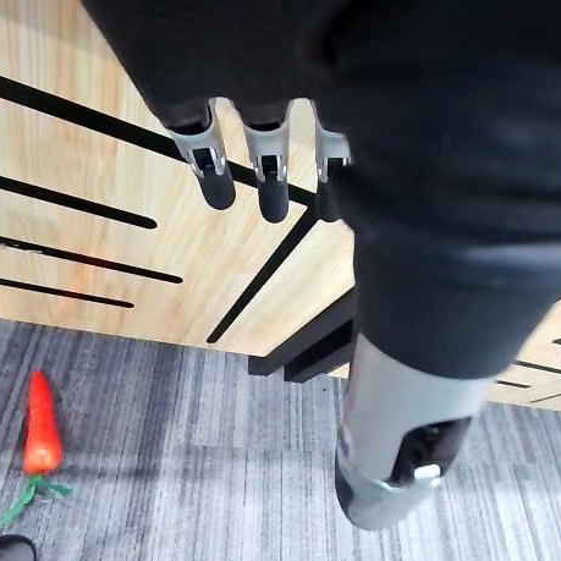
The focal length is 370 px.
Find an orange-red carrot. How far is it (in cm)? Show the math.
Pixel: (42, 445)
Opposite edges: (42, 375), (42, 473)
Size in the image = 473 - 375 = 98 px
Physical size ≈ 14.7 cm
Distance from the camera = focal length × physical size / size in the image = 370 × 14.7 / 98 = 55.5 cm
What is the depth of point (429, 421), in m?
0.080
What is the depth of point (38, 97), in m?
0.231
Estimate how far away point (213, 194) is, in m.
0.166
